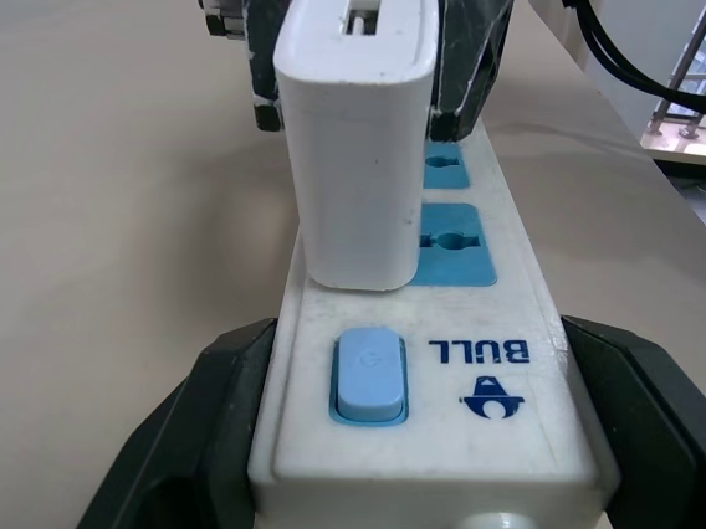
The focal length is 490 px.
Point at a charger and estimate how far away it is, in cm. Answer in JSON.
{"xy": [356, 138], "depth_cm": 7.5}
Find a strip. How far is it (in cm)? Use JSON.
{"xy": [494, 409], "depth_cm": 8.1}
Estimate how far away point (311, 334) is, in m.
0.09
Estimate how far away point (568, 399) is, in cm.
8.2
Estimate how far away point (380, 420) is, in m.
0.08
